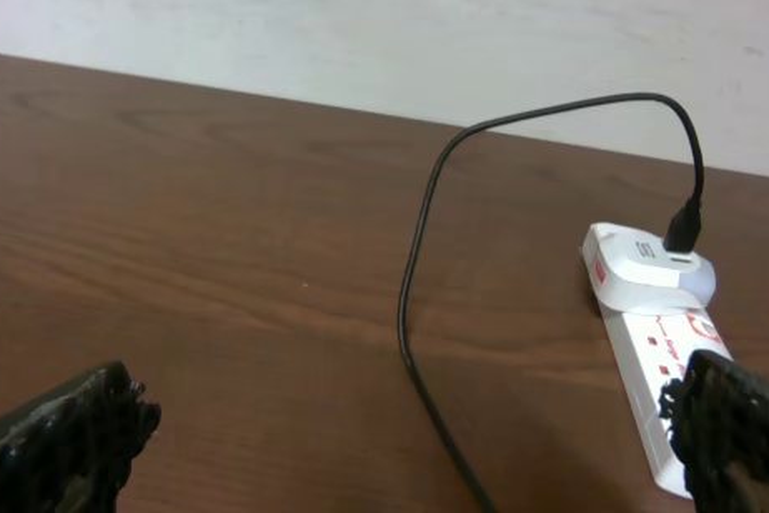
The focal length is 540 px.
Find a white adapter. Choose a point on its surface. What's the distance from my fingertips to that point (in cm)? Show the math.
Where the fingertips would meet: pixel (394, 408), depth ≈ 9.5 cm
White adapter: pixel (654, 285), depth ≈ 32.9 cm
Ahead = object depth - fingertip depth = 32.9 - 9.5 = 23.4 cm
Right of the fingertips ≈ 15.8 cm
Down from the fingertips ≈ 1.1 cm
Total distance = √(ahead² + right² + down²) = √(23.4² + 15.8² + 1.1²) = 28.3 cm
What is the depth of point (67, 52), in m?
0.610
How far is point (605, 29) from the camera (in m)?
0.547
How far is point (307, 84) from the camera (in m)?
0.610
